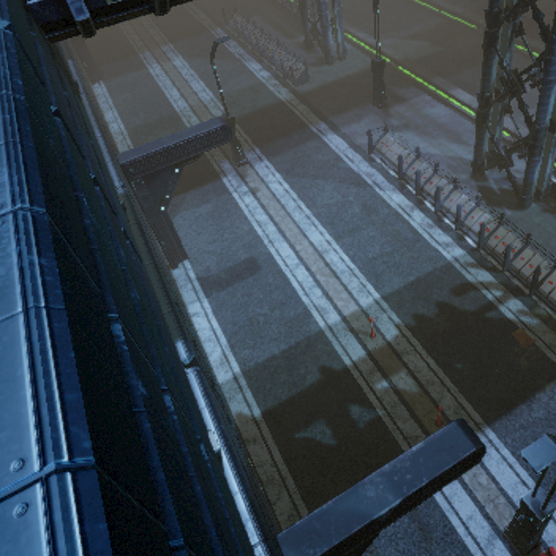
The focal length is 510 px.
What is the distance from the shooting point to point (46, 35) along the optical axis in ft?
27.8

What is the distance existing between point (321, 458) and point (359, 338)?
148 inches

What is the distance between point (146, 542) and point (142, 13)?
9.13 m

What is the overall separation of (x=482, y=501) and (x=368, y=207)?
10900mm

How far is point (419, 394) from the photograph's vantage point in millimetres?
14258

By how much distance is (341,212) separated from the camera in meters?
19.6

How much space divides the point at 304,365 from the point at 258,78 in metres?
18.9

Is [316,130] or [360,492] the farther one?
[316,130]

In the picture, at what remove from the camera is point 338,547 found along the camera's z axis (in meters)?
8.03

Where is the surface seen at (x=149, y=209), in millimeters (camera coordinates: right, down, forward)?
(-4161, -2376, 17102)

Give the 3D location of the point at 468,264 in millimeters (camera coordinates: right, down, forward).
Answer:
(6564, -510, 16743)

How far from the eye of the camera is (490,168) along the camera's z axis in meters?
18.5

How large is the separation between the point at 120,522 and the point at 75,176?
11.7 ft

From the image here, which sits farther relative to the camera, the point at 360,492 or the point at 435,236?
the point at 435,236

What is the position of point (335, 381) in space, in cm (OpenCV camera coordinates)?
(177, 292, 1507)

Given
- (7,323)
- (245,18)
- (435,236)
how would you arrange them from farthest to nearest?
(245,18) > (435,236) > (7,323)

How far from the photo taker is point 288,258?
731 inches

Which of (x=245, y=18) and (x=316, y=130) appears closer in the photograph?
(x=316, y=130)

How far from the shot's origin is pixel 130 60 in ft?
106

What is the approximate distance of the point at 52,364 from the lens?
205cm

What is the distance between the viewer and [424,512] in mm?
12430

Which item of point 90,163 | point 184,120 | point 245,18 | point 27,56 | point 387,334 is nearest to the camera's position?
point 27,56

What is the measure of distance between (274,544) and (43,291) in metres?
6.53
